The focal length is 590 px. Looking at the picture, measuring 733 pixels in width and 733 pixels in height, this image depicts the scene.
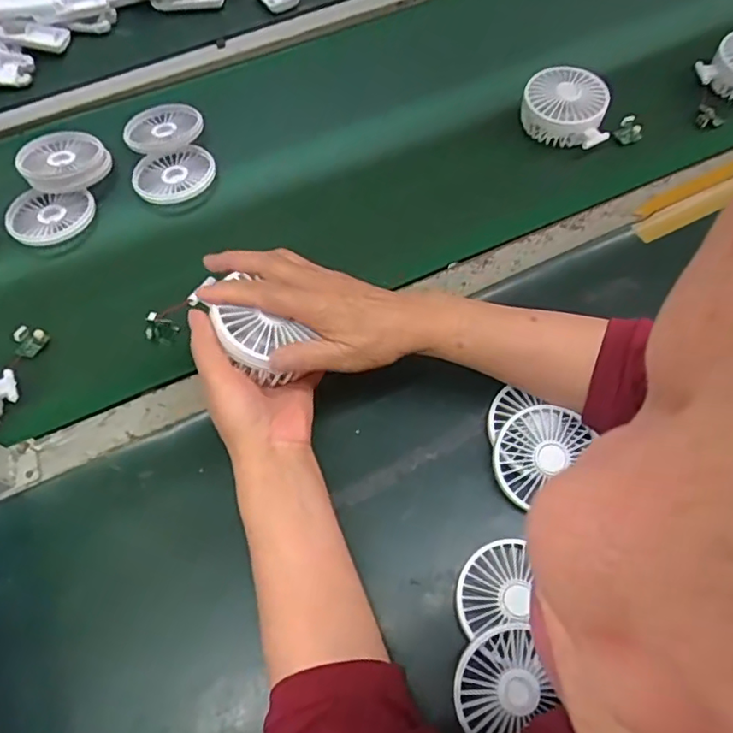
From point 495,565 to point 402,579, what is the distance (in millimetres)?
73

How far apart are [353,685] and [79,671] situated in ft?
0.756

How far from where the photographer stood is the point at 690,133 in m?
0.638

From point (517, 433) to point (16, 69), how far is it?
0.738 m

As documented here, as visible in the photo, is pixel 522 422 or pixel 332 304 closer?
pixel 332 304

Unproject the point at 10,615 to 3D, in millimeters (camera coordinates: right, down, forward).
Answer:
(-276, 193, 459)

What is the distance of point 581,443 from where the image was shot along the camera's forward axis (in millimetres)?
480

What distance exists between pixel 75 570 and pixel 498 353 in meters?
0.377

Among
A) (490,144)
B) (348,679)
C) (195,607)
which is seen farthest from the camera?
(490,144)

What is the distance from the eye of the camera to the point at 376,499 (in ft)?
1.577

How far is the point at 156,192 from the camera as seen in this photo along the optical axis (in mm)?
632

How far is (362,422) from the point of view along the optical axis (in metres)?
0.511

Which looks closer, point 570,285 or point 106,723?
point 106,723

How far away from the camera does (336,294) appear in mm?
424

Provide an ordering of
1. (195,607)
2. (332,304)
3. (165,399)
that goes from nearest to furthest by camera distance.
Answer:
(332,304) → (195,607) → (165,399)

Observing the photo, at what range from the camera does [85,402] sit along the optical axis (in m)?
0.560

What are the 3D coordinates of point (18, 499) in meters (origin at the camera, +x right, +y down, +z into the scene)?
(-0.290, 0.110, 0.492)

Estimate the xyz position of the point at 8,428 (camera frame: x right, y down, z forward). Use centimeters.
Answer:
(-32.2, 5.5, 53.2)

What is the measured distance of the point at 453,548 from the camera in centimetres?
47.8

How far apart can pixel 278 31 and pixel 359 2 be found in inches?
4.34

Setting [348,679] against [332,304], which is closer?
[348,679]

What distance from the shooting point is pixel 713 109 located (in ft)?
2.116

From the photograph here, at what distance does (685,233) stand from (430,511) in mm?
368
